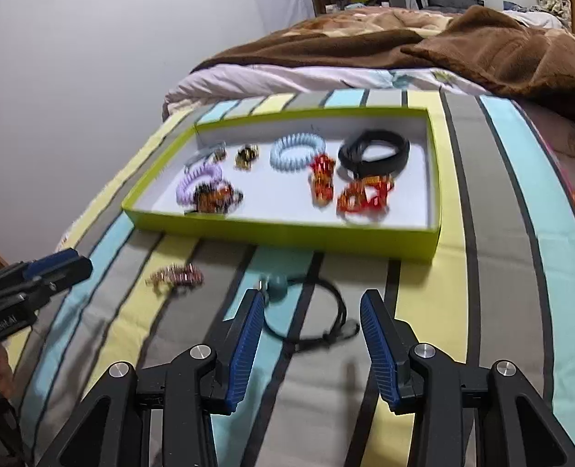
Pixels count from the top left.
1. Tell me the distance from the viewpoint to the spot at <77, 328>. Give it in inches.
roughly 8.0 inches
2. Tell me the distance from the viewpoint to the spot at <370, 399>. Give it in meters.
roughly 0.121 meters
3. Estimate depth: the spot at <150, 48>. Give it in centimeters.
roughly 106.7 centimeters
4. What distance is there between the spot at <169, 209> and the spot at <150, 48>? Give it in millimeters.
roughly 1331 millimeters
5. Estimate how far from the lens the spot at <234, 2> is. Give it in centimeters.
roughly 131.1 centimeters
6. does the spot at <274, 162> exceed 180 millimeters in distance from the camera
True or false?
true
